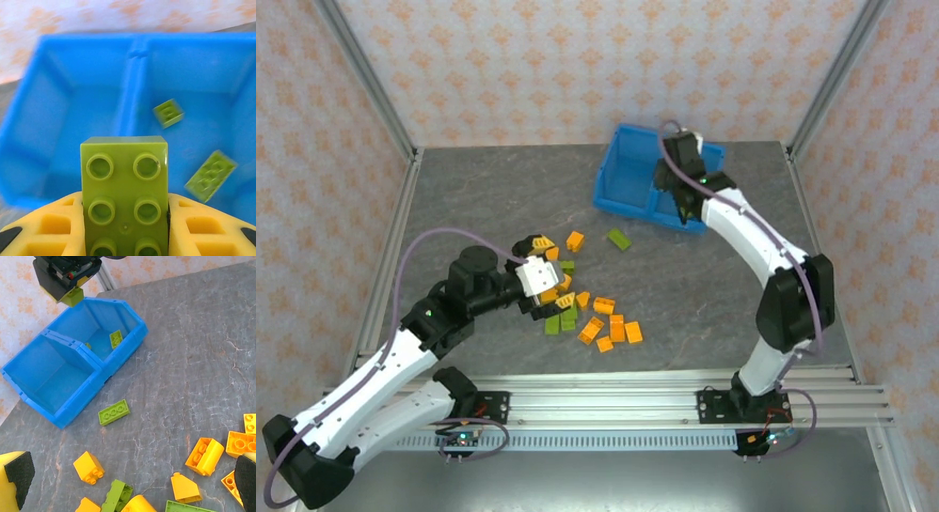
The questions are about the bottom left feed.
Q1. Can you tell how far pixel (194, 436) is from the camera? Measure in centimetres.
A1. Roughly 33.8 centimetres from the viewpoint.

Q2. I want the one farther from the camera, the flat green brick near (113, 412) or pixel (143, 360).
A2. That's pixel (143, 360).

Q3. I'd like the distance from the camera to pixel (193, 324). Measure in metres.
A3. Roughly 0.505 metres.

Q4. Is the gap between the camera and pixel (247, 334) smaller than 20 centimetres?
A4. no

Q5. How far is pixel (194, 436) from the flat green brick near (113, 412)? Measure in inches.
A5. They're about 6.6 inches apart.

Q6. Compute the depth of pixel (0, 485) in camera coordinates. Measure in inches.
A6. Roughly 2.9 inches.

